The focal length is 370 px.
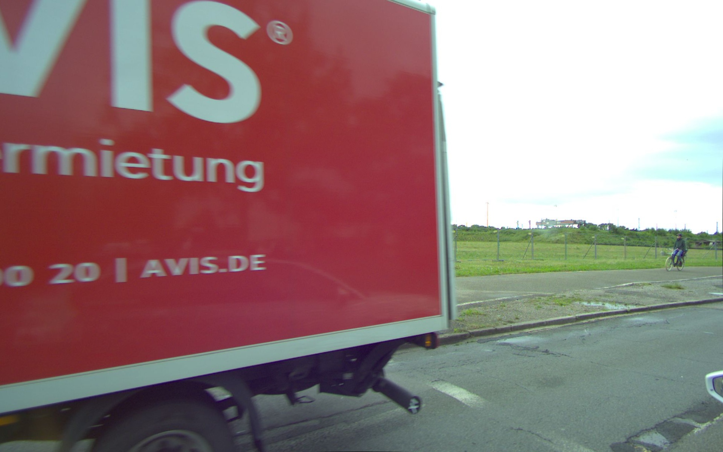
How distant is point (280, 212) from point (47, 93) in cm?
109

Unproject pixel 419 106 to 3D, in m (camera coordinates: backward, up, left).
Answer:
(-2.49, 0.79, -0.37)

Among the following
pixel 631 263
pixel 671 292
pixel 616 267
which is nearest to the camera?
pixel 671 292

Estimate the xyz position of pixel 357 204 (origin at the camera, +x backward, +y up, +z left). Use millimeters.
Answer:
(-2238, 139, 43)

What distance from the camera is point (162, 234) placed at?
1.74m

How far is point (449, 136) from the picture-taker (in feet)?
8.58

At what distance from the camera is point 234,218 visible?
1903mm

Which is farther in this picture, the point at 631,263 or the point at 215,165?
the point at 631,263

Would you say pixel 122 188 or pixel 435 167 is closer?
pixel 122 188

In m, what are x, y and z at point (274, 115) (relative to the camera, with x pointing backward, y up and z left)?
(-2.01, 0.59, 0.49)

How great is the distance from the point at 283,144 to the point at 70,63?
37.7 inches

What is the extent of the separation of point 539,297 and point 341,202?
8.71 m

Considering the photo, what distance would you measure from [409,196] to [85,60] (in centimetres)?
180

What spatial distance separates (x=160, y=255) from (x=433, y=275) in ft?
5.33

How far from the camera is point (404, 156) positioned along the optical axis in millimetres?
2436

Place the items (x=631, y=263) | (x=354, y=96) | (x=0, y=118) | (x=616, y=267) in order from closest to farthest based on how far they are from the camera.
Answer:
(x=0, y=118) → (x=354, y=96) → (x=616, y=267) → (x=631, y=263)

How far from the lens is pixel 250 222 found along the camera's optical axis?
6.30 feet

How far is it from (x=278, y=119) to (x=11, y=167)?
3.74ft

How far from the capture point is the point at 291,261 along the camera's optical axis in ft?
6.70

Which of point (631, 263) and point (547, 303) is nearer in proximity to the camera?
point (547, 303)

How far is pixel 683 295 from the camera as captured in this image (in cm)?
1047

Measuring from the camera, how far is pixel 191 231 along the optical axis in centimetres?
180

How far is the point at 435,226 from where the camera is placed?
2.54 metres
